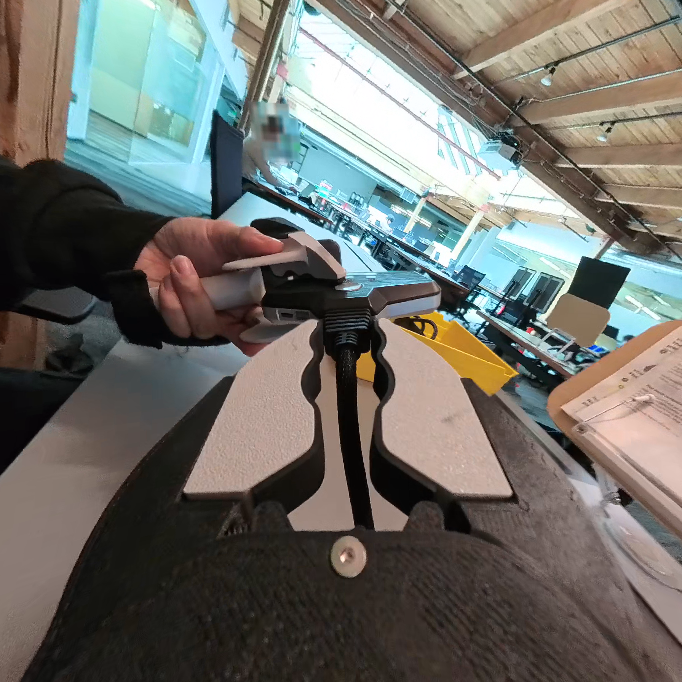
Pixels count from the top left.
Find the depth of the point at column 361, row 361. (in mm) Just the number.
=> 440
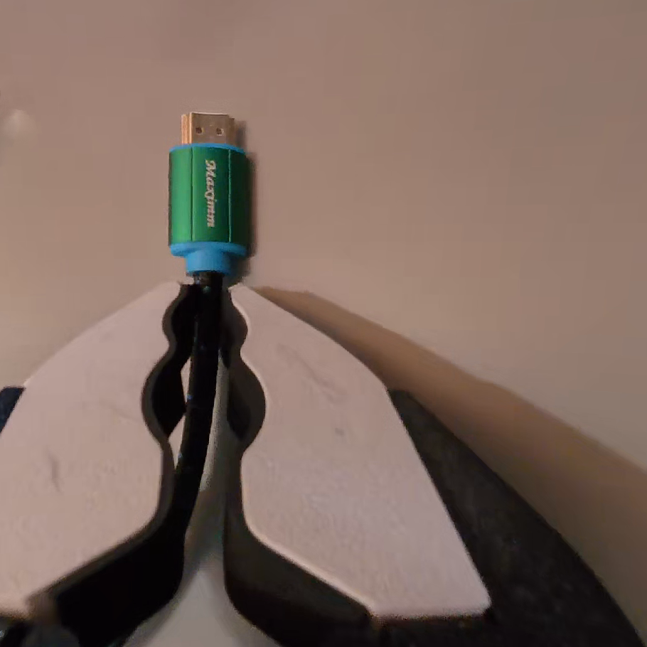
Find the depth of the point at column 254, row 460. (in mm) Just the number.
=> 79
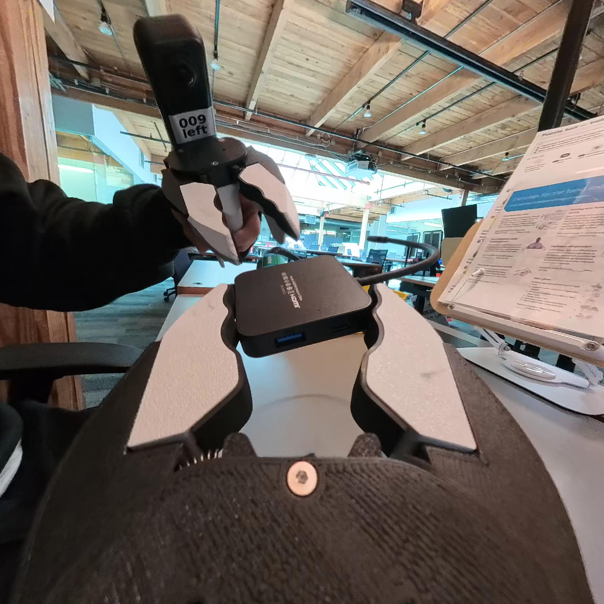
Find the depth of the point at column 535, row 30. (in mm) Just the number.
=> 2636
